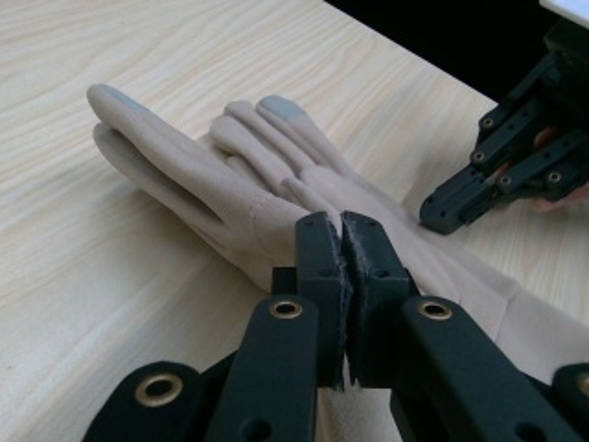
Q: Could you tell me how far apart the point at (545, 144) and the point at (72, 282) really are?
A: about 9.8 in
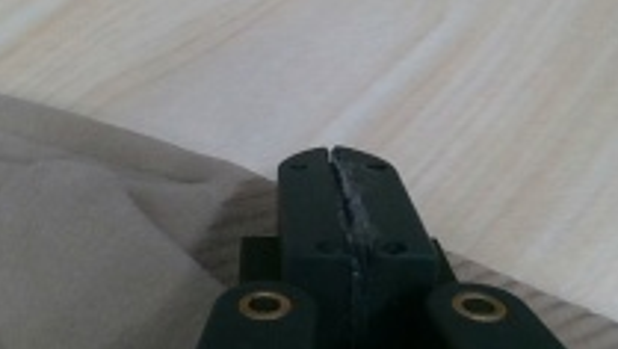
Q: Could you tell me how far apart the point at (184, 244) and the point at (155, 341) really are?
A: about 0.6 in
